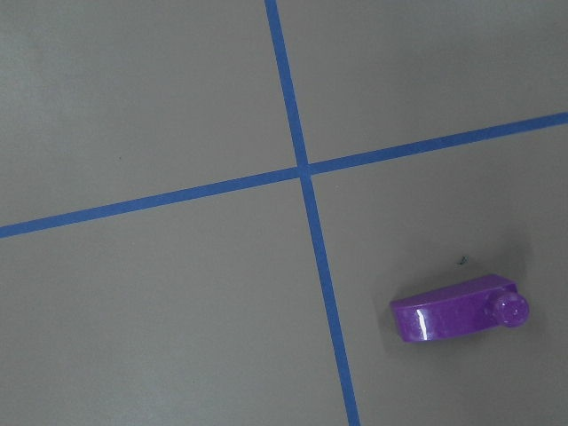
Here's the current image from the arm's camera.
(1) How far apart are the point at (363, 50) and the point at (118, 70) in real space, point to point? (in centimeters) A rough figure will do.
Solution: 22 cm.
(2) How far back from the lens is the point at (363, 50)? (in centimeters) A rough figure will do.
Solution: 36 cm.
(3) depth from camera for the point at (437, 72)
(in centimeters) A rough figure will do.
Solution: 36 cm.
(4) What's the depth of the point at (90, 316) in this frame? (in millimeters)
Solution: 383 mm.
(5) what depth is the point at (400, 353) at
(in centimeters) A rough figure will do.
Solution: 37 cm.
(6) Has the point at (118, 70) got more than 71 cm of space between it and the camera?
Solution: No.
